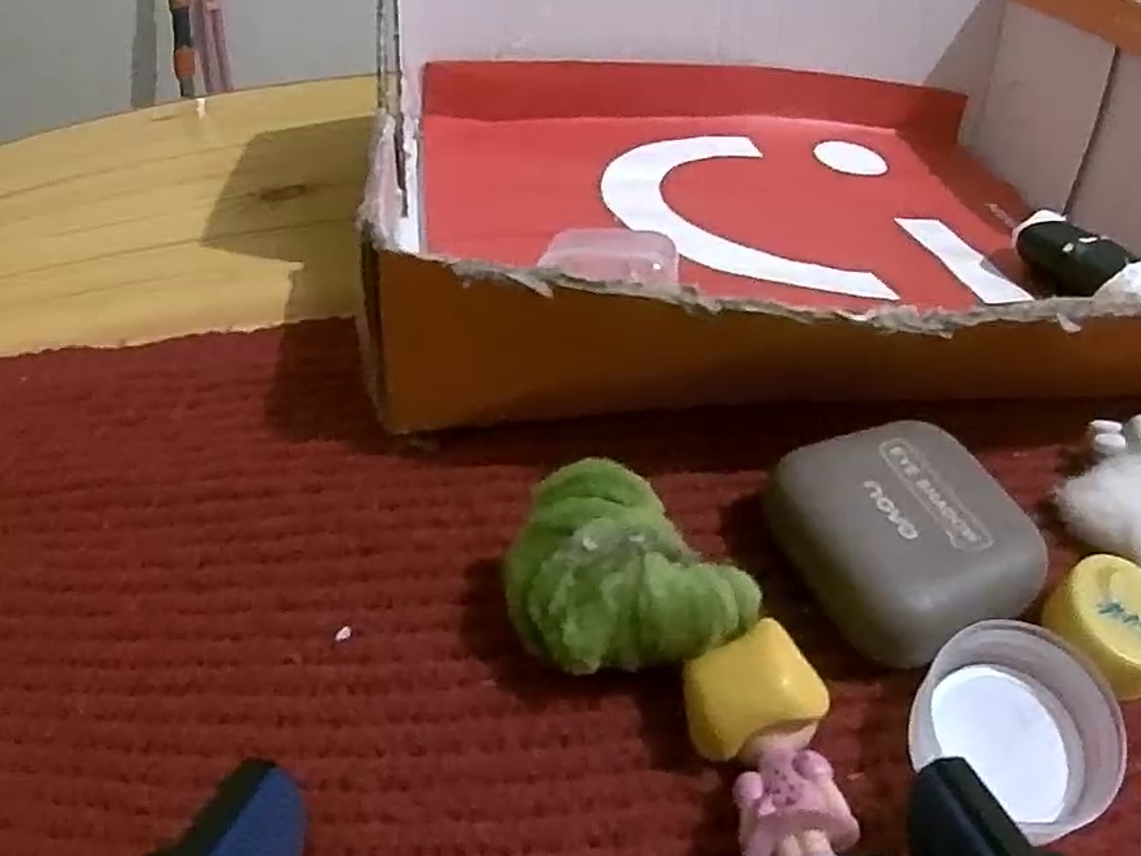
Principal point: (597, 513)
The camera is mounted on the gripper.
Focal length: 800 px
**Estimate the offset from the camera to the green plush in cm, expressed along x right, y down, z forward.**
0.2, 0.5, 12.3

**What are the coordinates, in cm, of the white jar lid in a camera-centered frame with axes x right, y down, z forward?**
7.7, 3.4, 13.2

